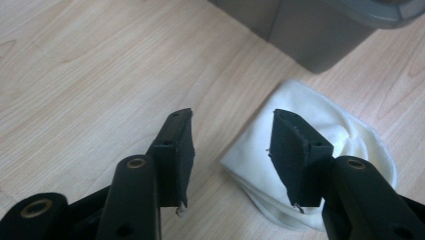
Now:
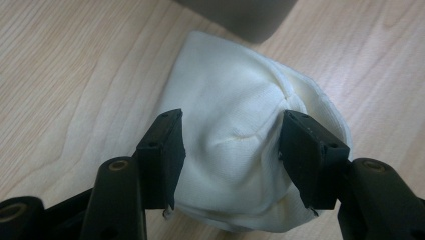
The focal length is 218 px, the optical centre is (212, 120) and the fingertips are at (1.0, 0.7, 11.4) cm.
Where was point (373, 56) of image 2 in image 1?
[400, 94]
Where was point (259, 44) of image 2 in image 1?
[318, 74]
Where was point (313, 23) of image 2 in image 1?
[357, 66]
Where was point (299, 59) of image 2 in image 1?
[346, 88]
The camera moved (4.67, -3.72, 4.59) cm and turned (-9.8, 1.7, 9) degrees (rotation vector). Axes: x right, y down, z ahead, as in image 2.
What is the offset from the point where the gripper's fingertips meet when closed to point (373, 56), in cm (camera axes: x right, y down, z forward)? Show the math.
In image 1: (400, 94)
Lens distortion: small
With the camera's turn undone = (400, 94) rotated by (9.8, -1.7, -9) degrees = (388, 26)
Disparity in y = 26 - 56 = -30 px
Pixels from centre = 26 - 120 = -94 px
Depth = (focal length × move down - pixels from centre × move ahead) / disparity = (218 × (-3.72) - (-94) × 4.59) / (-30) = (-810.96 - (-431.46)) / (-30) = -379.5 / (-30) = 12.7 cm
Right of the camera = (x - centre x) × depth / focal length = (373 - 212) × 12.7 / 218 = 9.4 cm
Down from the camera = (y - centre y) × depth / focal length = (56 - 120) × 12.7 / 218 = -3.7 cm
Offset = (right, down, depth) - fingertips = (9.4, -3.7, 12.7) - (1.0, 0.7, 11.4) = (8.4, -4.4, 1.3) cm
Is that point where the fingertips would close? no
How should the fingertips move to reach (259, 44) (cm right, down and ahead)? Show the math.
In image 1: (318, 74)
Lens distortion: small
With the camera's turn undone = (318, 74) rotated by (9.8, -1.7, -9) degrees = (304, 18)
Disparity in x = 304 - 259 = 45 px
Pixels from centre = 304 - 212 = 92 px
Depth = (focal length × move right - pixels from centre × move ahead) / disparity = (218 × 4.67 - 92 × 4.59) / 45 = (1018.06 - 422.28) / 45 = 595.78 / 45 = 13.2 cm
Right of the camera = (x - centre x) × depth / focal length = (259 - 212) × 13.2 / 218 = 2.8 cm
Down from the camera = (y - centre y) × depth / focal length = (44 - 120) × 13.2 / 218 = -4.6 cm
Offset = (right, down, depth) - fingertips = (2.8, -4.6, 13.2) - (1.0, 0.7, 11.4) = (1.8, -5.3, 1.8) cm
Is that point where the fingertips would close? no
